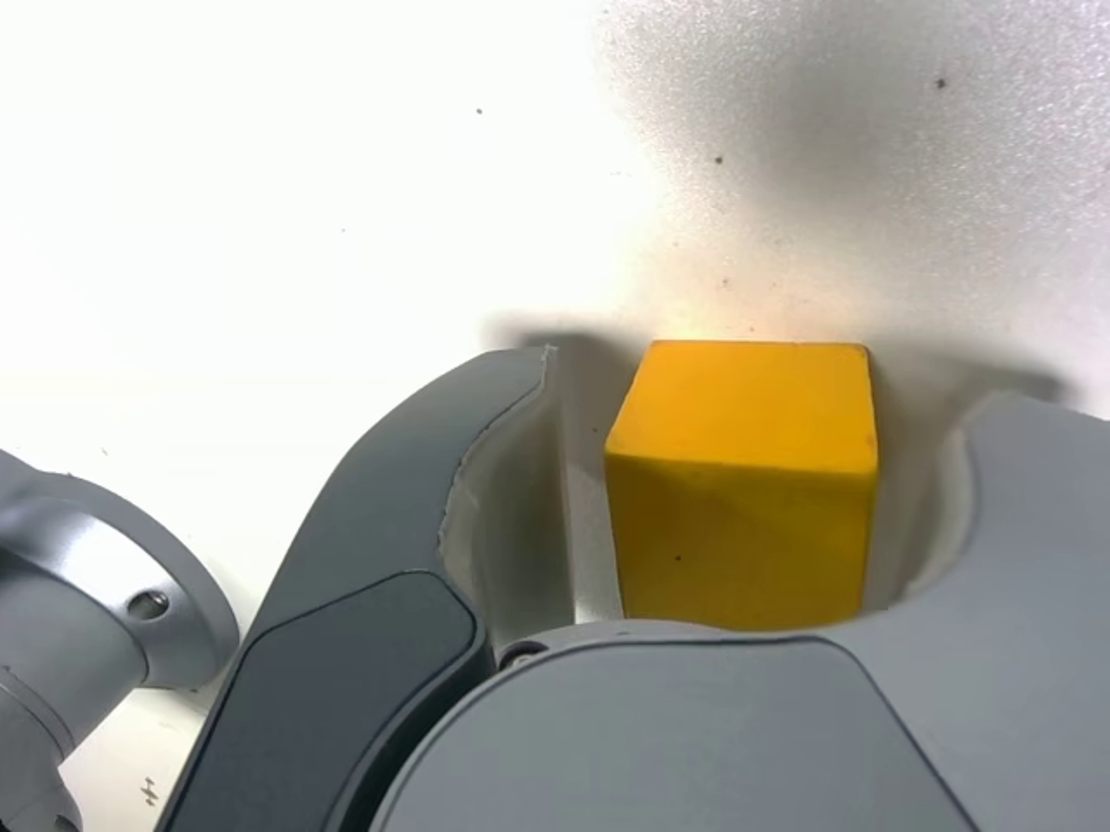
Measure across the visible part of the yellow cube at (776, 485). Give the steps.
Real span ≈ 4.0 cm
Edges: (608, 482), (877, 488)
Span in the image = √((877 - 608)² + (488 - 482)²) = 269 px
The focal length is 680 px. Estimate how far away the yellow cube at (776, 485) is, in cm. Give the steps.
Depth = focal length · real span / span in the image = 680 · 4.0 / 269 = 10.1 cm
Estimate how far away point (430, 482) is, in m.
0.09
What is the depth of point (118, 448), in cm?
22.2
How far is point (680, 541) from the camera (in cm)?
11.0
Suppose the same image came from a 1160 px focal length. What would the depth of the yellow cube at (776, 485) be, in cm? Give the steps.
Depth = focal length · real span / span in the image = 1160 · 4.0 / 269 = 17.2 cm
